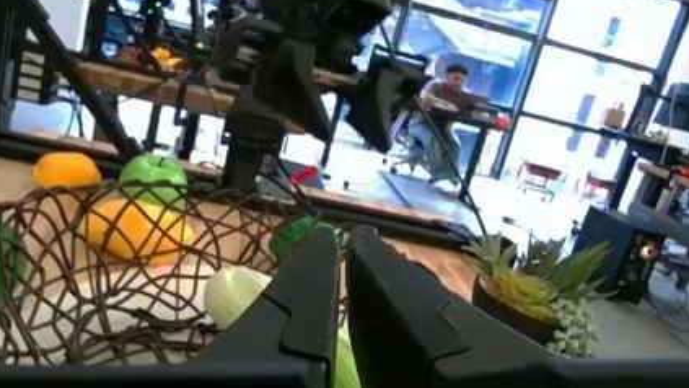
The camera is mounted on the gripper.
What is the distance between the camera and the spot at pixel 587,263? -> around 0.556 meters
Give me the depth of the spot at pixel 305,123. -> around 0.394 meters
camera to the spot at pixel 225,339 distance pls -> around 0.063 meters
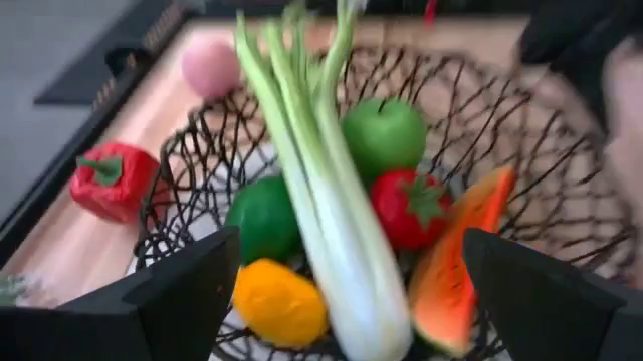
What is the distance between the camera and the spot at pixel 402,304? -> around 0.195 meters
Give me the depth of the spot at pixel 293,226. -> around 0.239 meters
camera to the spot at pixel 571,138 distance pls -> around 0.344 meters
